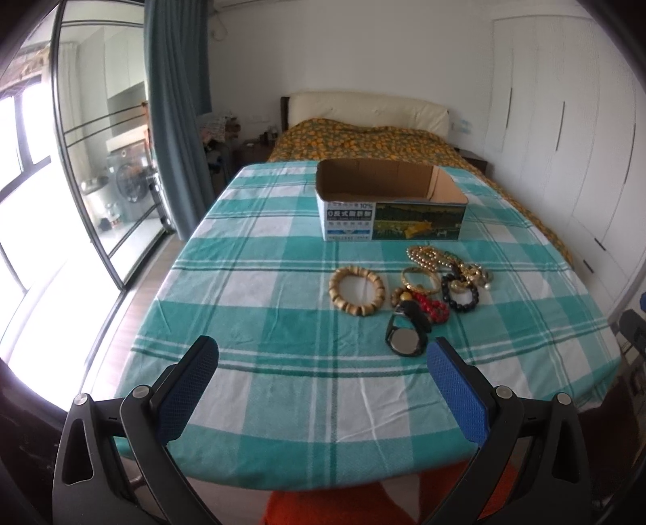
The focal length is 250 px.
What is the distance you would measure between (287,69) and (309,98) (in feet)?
1.41

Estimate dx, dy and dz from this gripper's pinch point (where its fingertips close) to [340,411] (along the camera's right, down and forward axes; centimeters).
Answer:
(2.0, 11.3, 9.5)

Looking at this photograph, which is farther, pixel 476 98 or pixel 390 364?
pixel 476 98

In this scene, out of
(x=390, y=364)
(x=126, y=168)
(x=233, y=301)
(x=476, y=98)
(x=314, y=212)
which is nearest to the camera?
(x=390, y=364)

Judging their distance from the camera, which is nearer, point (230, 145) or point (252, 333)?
point (252, 333)

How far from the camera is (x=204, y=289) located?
1.178 ft

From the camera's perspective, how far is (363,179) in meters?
0.57

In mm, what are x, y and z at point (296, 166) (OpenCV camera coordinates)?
(-85, -346, 798)

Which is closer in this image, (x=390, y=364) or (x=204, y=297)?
(x=390, y=364)

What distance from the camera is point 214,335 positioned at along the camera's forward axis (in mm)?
296

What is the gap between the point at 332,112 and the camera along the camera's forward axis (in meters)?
2.06

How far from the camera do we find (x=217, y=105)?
2.10m

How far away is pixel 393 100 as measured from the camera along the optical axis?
1.99 metres

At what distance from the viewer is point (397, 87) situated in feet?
6.55

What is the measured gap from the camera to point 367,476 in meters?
0.17

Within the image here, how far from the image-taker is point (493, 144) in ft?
7.00

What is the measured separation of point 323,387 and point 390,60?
2.81 m

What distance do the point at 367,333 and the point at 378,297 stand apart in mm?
58

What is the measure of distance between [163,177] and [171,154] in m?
0.18

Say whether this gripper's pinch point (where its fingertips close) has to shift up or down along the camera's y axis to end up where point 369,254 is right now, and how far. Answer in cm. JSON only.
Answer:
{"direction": "up", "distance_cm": 5.7}

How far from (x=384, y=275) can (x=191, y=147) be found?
6.175 feet

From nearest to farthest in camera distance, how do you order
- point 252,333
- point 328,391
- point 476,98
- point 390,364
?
point 328,391 → point 390,364 → point 252,333 → point 476,98

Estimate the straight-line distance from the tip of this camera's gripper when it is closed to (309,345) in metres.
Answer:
0.17

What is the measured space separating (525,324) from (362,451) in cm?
30.8

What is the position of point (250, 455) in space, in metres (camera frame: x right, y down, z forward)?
(-0.069, 0.182, 0.185)

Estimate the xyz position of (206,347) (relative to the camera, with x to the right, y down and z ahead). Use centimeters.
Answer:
(-4.9, 3.4, 9.5)

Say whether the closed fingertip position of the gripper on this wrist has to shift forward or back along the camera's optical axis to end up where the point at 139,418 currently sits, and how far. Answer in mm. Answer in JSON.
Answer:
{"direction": "back", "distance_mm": 81}
